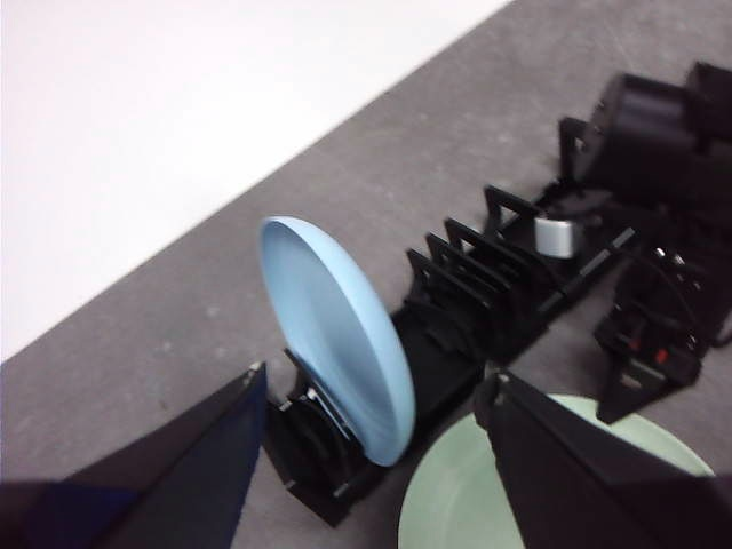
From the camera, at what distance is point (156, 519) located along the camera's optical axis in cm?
8.0

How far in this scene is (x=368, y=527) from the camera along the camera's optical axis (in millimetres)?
397

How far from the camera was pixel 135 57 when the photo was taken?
2.108ft

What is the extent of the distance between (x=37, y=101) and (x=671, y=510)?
73.6 cm

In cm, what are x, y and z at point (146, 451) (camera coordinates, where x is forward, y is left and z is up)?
(8.8, 3.8, -3.0)

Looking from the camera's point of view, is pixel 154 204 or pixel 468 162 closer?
pixel 468 162

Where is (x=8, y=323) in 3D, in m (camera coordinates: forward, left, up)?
(0.700, 0.492, -0.065)

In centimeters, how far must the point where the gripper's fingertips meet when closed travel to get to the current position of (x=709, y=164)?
23.4

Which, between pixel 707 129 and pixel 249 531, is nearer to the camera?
pixel 707 129

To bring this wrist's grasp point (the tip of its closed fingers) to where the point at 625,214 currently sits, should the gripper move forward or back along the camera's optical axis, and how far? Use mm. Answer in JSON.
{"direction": "forward", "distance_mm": 180}

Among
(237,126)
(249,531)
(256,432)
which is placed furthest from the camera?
(237,126)

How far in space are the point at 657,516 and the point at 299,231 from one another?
0.919 ft

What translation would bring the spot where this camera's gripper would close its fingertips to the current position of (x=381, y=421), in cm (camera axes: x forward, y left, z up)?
(26.8, -0.5, -8.6)

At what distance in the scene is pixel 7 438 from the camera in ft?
2.016

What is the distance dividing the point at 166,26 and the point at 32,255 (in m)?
0.340

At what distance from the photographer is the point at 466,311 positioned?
46.2 centimetres

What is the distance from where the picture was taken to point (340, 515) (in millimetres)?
406

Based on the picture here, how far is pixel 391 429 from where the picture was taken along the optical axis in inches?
14.97

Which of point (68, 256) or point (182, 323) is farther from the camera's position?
point (68, 256)

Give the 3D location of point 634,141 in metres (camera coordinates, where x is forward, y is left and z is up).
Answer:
(0.276, -0.137, 0.071)

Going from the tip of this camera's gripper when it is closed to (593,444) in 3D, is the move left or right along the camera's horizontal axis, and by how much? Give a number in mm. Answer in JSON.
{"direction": "right", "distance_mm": 37}

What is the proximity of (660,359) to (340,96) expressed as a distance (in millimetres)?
624

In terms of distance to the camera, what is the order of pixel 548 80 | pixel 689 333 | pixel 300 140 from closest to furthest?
pixel 689 333, pixel 548 80, pixel 300 140

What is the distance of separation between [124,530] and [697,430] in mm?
390

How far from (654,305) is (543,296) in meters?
0.109

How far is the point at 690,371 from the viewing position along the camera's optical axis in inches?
12.75

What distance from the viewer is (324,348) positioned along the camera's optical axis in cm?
46.2
